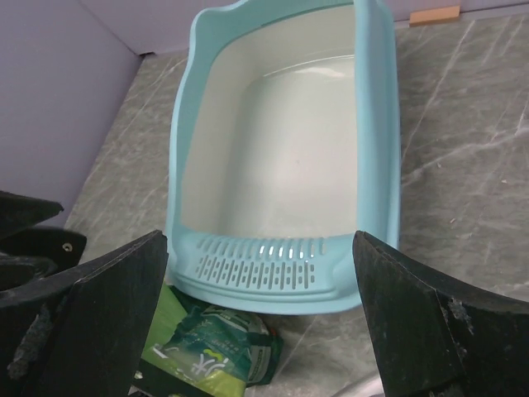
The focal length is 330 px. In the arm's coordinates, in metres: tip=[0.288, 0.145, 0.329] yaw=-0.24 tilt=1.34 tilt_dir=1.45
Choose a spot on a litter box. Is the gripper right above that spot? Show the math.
Litter box: pixel (285, 149)
Going straight down, the gripper lands at: (381, 306)
Error right in the image ≈ -0.124 m
Error up in the image ≈ 0.263 m
Image right, in the arm's axes = (cos(yaw), sin(yaw)) = (cos(-0.24), sin(-0.24)) = (0.971, -0.238)
Image up, in the arm's axes = (-sin(yaw), cos(yaw)) = (0.238, 0.971)
Move = error right * image right + error up * image up = -0.124 * (0.971, -0.238) + 0.263 * (0.238, 0.971) = (-0.058, 0.285) m
Goal = tip + move = (0.288, 0.145) + (-0.058, 0.285) = (0.230, 0.430) m
Distance to move = sqrt((-0.058)^2 + 0.285^2) = 0.291 m
Lined up (within 0.02 m)? 0.291 >= 0.02, so no
